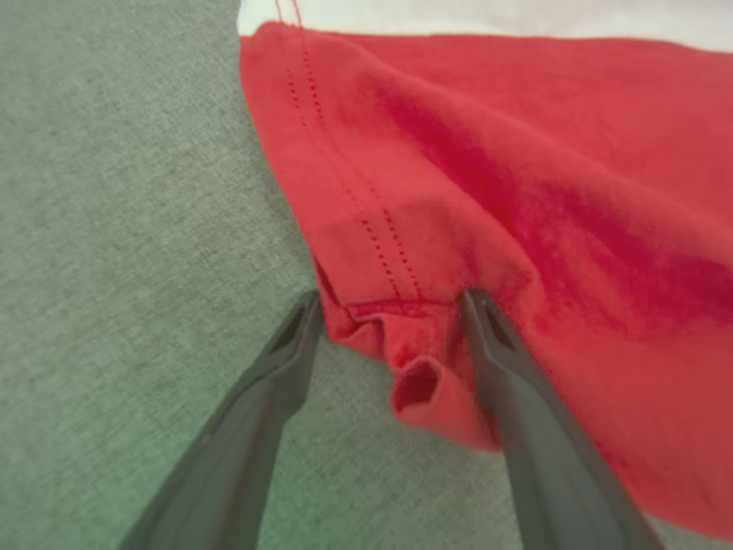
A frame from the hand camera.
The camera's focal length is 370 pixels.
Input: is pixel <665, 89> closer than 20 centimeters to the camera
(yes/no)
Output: Yes.
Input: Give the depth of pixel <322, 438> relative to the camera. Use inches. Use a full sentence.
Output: Looking through the camera, pixel <322, 438> is about 3.4 inches away.
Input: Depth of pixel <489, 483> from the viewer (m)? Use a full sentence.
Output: From the viewpoint of this photo, pixel <489, 483> is 0.089 meters away.
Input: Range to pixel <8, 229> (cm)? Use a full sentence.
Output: Measured from the camera, pixel <8, 229> is 9.5 centimeters away.
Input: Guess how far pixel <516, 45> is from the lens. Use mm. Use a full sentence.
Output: Pixel <516, 45> is at a depth of 127 millimeters.
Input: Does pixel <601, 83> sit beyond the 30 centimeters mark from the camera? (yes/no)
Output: No.
